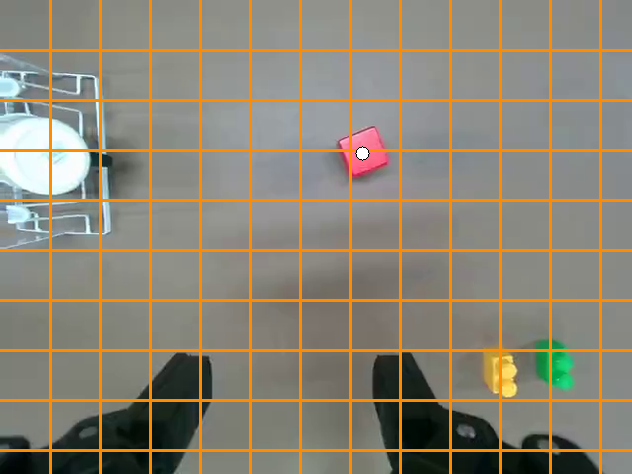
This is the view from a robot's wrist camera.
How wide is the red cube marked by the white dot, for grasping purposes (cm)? 5.3
